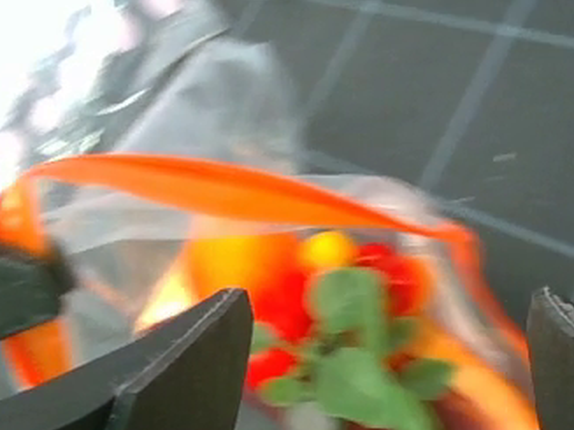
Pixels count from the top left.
What's the z-distance of the spot at pixel (283, 262) from the camera (inches)? 11.4 inches
Give me the depth of the spot at pixel (90, 415). (in inches) 3.3 inches
Which one's further back, the spot at pixel (311, 199) or the spot at pixel (318, 121)? the spot at pixel (318, 121)
Less than 30 inches between the lens and the spot at pixel (501, 151)? (yes/no) yes
